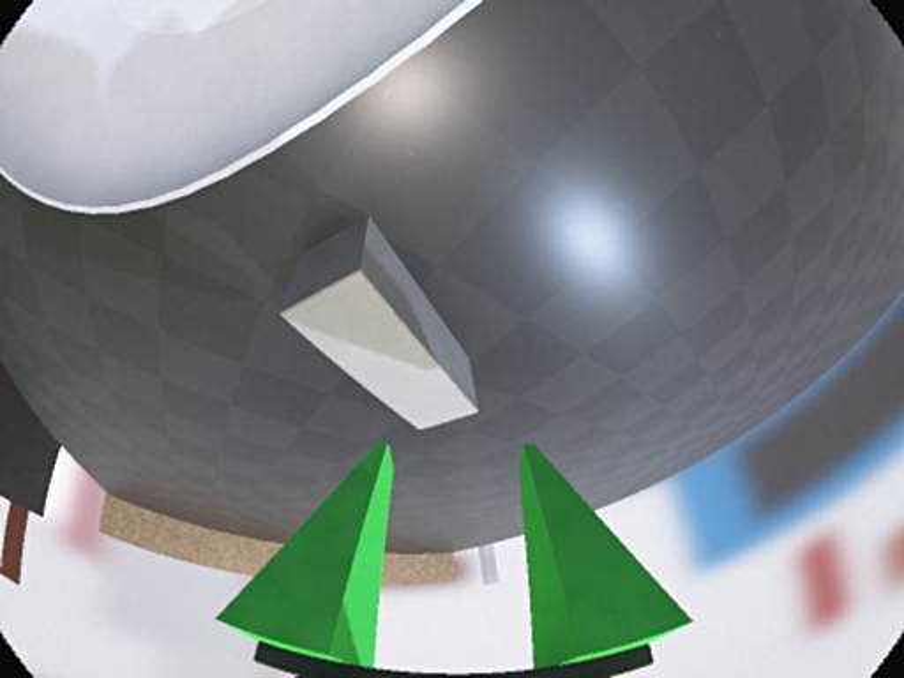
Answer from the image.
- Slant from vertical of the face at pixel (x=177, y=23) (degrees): 90 degrees
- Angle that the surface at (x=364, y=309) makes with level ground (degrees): 0 degrees
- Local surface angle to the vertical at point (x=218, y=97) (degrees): 51 degrees
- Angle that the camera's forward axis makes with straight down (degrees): 49 degrees
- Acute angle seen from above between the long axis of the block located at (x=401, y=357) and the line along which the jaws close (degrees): 67 degrees
